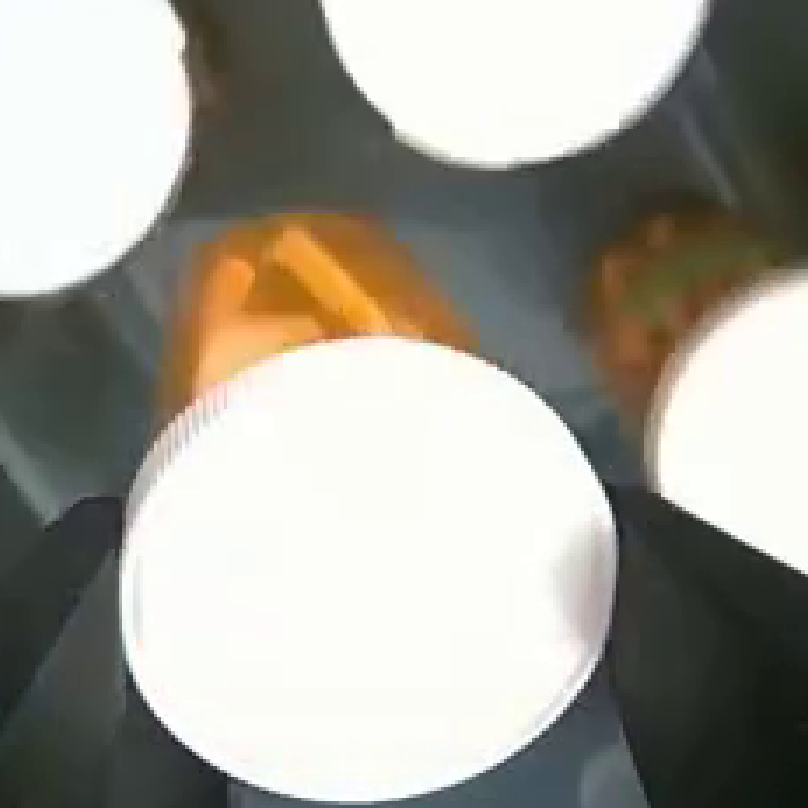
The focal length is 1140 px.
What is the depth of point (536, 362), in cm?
21.6
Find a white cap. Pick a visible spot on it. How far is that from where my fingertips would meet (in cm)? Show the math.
Where the fingertips would meet: at (386, 551), depth ~ 10.9 cm
White cap: at (372, 536), depth ~ 9.8 cm
Forward = object depth - fingertip depth = 9.8 - 10.9 = -1.1 cm
Right of the fingertips ~ -0.2 cm
Down from the fingertips ~ -0.3 cm
Straight-line distance = sqrt(forward**2 + right**2 + down**2) = sqrt((-1.1)**2 + (-0.2)**2 + (-0.3)**2) = 1.2 cm
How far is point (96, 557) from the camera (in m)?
0.090
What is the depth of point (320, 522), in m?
0.098
